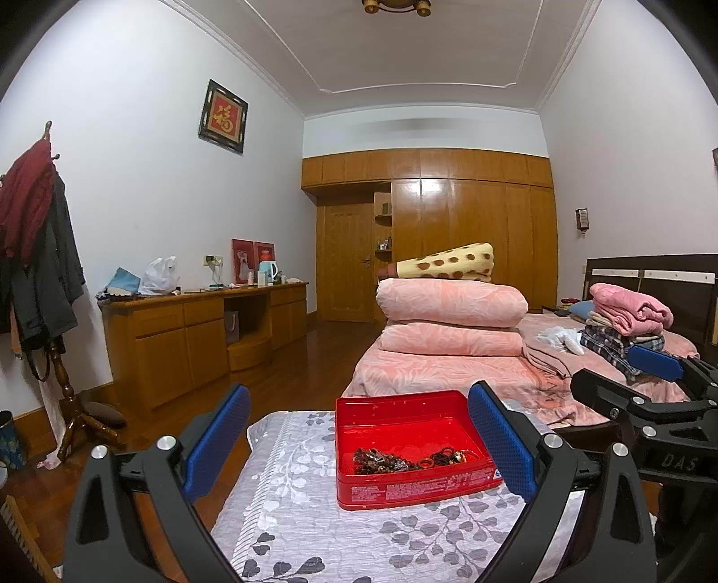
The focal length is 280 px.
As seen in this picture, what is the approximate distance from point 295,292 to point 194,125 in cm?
196.0

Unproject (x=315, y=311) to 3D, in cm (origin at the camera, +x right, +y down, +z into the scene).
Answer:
(-68.7, 9.5, 432.6)

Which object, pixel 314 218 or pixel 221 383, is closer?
pixel 221 383

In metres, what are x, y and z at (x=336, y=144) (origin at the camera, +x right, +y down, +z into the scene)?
(-0.324, -2.324, 3.488)

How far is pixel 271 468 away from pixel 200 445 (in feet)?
1.21

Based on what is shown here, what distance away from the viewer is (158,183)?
148.8cm

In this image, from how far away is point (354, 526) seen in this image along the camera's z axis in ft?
0.85

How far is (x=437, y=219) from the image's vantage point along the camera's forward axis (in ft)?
10.79

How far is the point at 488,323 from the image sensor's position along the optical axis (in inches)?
41.40

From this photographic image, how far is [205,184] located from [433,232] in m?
2.65

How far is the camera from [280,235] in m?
3.27

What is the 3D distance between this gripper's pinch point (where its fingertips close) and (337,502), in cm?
28.9

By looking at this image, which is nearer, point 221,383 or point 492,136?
point 221,383

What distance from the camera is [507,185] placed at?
9.832ft

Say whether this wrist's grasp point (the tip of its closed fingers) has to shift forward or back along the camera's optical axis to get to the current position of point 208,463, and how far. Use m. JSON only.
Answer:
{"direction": "back", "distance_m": 0.059}

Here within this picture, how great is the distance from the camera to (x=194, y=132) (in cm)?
170.3

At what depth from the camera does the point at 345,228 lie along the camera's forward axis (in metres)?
4.09

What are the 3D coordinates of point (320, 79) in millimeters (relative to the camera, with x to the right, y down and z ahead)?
(-495, -2859, 2600)

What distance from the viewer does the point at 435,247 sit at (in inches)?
131.50

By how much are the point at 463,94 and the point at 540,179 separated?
1572 millimetres

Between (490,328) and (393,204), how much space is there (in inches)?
107.07

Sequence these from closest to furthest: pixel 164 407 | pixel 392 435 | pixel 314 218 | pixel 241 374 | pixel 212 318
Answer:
pixel 392 435, pixel 164 407, pixel 212 318, pixel 241 374, pixel 314 218

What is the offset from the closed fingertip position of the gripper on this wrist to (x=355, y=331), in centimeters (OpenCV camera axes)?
(-5.2, 29.7, 341.7)

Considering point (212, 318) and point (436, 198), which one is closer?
point (212, 318)

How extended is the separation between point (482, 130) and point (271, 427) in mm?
4105

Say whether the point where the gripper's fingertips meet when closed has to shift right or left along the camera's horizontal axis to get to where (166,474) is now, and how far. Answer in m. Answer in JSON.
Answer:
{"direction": "left", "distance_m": 0.053}

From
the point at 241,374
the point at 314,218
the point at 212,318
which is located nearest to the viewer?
the point at 212,318
